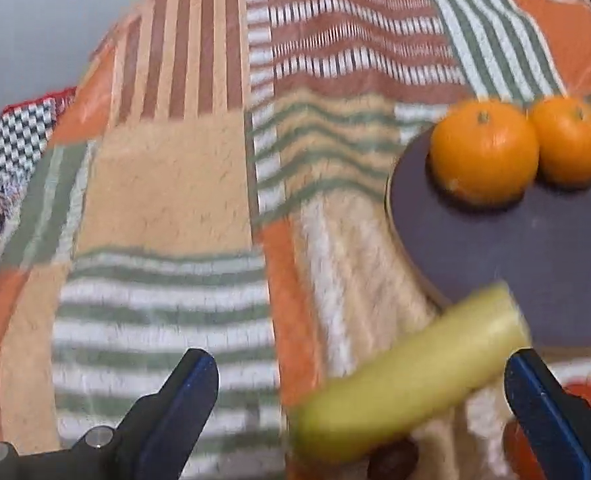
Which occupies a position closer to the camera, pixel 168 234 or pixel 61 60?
pixel 168 234

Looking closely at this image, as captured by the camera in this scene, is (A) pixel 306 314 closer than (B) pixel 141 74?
Yes

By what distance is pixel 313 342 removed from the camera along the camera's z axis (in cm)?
20.0

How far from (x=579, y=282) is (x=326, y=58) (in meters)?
0.251

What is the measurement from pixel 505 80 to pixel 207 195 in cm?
27.5

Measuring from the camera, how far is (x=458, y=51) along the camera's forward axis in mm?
324

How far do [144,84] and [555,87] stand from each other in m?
0.373

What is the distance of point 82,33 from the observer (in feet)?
3.291

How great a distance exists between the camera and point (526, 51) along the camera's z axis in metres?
0.317

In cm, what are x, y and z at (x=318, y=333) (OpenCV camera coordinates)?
(1.1, 4.7, 19.9)

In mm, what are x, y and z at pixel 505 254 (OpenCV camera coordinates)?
(116, 8, 204)

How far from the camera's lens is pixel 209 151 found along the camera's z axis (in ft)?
0.926

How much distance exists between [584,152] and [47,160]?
39.0 centimetres

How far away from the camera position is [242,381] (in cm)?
19.2

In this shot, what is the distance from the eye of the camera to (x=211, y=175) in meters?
0.272

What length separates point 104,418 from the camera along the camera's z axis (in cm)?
17.1

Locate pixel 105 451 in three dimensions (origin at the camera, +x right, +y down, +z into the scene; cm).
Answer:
(-4.0, 4.2, 6.8)

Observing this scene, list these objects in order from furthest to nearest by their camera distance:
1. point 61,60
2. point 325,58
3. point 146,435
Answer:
point 61,60 > point 325,58 > point 146,435

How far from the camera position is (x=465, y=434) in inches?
6.05

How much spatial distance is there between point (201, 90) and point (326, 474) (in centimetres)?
28.6

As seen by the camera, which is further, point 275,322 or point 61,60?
point 61,60

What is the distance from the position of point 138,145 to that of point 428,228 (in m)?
0.212

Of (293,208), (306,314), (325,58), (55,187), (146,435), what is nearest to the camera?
(146,435)
